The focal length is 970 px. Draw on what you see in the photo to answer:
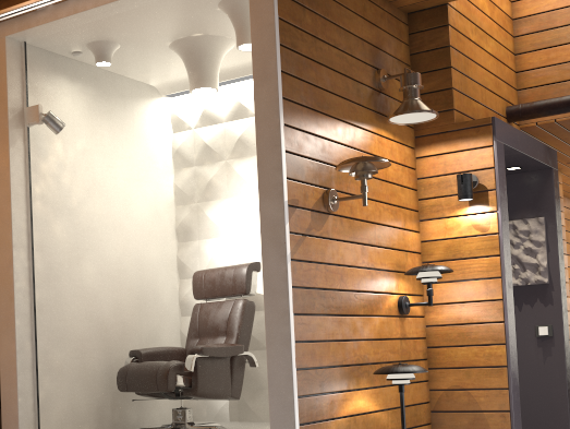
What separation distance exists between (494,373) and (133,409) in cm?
238

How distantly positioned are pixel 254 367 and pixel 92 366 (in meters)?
1.06

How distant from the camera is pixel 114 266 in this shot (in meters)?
6.46

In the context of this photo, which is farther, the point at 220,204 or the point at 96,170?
the point at 220,204

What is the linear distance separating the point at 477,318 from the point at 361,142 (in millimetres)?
1339

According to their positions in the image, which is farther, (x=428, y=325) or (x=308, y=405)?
(x=428, y=325)

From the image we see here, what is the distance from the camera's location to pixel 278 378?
4667 millimetres

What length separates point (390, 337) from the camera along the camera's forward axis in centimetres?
567

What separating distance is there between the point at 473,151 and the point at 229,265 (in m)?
1.71

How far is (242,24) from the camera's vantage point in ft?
18.1

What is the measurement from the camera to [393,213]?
5.91 meters

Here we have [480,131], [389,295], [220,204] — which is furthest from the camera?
[220,204]

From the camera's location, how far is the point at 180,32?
5993mm

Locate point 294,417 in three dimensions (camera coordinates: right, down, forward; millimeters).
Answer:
(49, 974, 4601)

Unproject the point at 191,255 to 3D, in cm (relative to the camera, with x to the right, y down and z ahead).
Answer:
(-68, 30, 703)

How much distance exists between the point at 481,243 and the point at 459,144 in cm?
64

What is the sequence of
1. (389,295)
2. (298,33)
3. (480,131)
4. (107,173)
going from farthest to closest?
(107,173) → (480,131) → (389,295) → (298,33)

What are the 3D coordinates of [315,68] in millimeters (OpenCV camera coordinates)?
(155, -763, 5204)

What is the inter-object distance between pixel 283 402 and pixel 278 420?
0.10 m

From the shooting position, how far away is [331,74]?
537 centimetres

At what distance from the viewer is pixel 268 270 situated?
4753 mm

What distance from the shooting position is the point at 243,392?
672 cm

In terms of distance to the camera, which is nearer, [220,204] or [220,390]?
[220,390]
